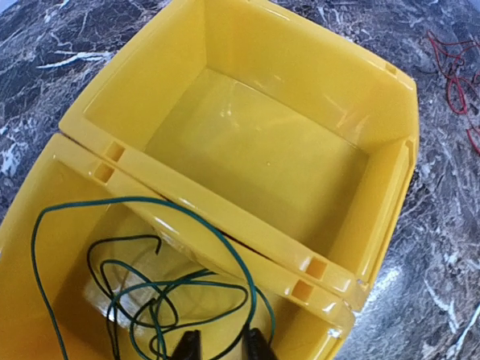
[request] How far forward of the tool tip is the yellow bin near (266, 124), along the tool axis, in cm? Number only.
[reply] 13.1
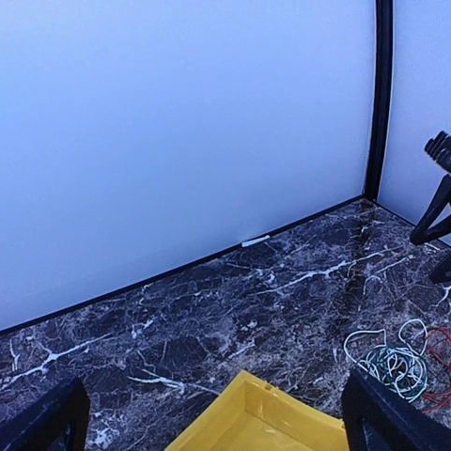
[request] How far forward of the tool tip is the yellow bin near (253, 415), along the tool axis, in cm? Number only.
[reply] 15.3
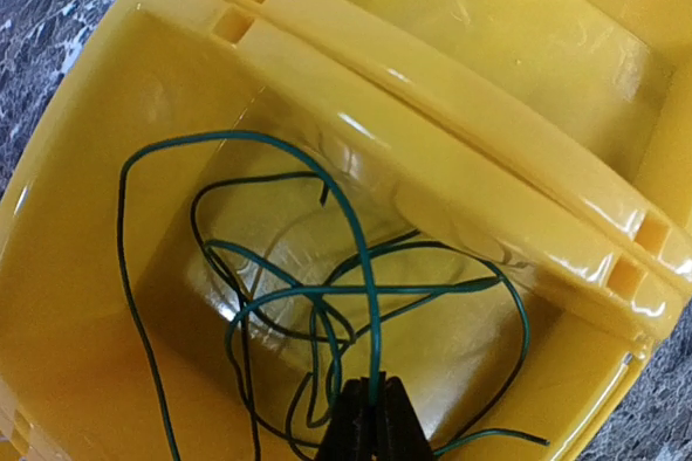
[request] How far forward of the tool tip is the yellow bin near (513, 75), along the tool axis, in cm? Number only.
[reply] 8.5
